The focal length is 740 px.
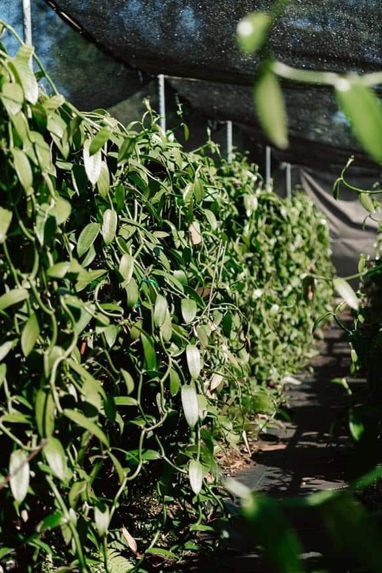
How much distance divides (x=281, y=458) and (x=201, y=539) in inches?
44.5

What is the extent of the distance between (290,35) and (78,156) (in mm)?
1565

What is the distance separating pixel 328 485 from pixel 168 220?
1.22 m

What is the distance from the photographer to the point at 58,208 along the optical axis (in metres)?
1.13

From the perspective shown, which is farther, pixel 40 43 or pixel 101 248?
pixel 40 43

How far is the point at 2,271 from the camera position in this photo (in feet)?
3.75

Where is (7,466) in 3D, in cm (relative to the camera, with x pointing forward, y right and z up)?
(120, -30, -29)

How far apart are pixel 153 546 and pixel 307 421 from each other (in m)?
1.88

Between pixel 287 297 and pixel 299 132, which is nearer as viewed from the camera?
pixel 287 297

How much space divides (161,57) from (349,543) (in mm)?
2835

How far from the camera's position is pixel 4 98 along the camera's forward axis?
3.45 feet

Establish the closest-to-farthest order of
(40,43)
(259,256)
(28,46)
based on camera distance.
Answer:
(28,46) → (40,43) → (259,256)

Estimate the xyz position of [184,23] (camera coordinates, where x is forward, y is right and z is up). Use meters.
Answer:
(2.75, -0.02, 0.97)

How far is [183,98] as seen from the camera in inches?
181

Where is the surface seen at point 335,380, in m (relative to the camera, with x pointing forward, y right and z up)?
(1.02, 0.20, -0.13)

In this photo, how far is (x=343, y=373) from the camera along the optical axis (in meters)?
4.75

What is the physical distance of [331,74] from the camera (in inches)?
26.0

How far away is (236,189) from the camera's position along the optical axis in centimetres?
322

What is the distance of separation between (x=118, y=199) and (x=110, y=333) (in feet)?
0.95

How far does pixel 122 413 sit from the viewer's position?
5.34 ft

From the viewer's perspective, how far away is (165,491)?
1602 mm

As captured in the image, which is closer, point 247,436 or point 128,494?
point 128,494

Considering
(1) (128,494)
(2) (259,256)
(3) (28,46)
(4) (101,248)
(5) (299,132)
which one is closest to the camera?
(3) (28,46)
